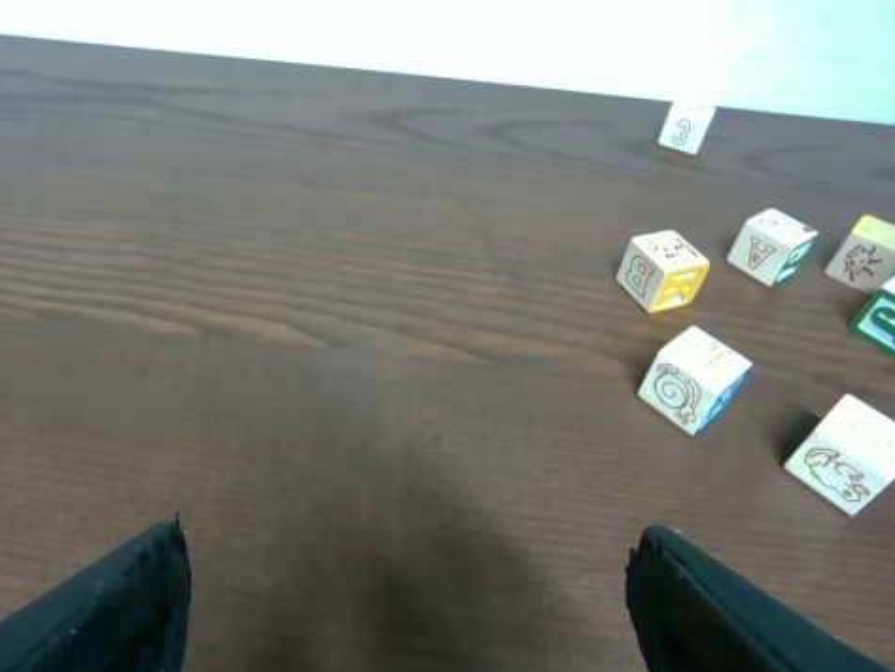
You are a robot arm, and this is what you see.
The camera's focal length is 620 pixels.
<question>Relative to my gripper, is the green-edged block at 892,322 on the left or the right?</question>
<answer>right</answer>
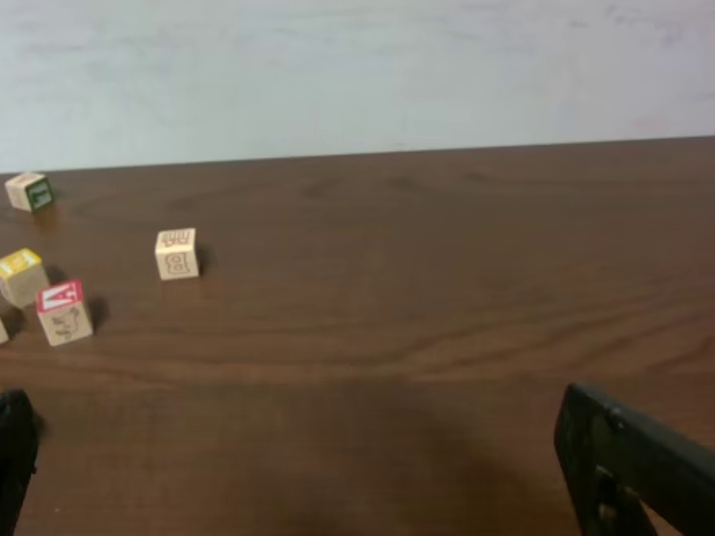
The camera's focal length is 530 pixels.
<question>Relative to my gripper, is the red-edged block at 64,294 on the left or the right?</question>
<answer>left</answer>
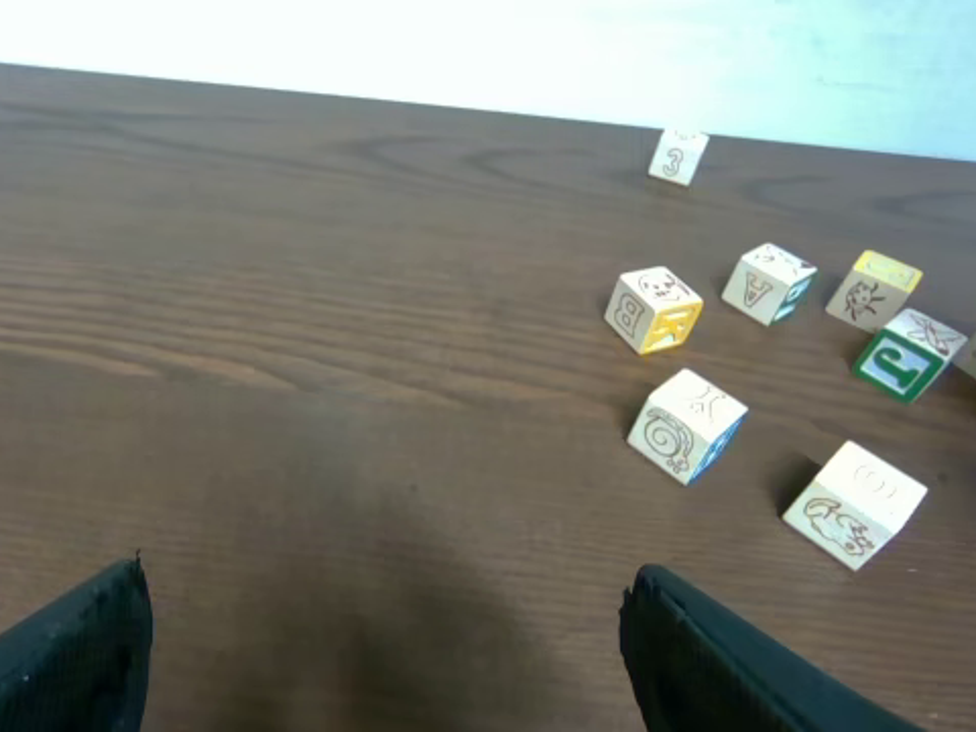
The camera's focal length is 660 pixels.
<question>Relative to my gripper, is the green-edged block at 897,364 on the left or the right?</question>
<answer>right</answer>
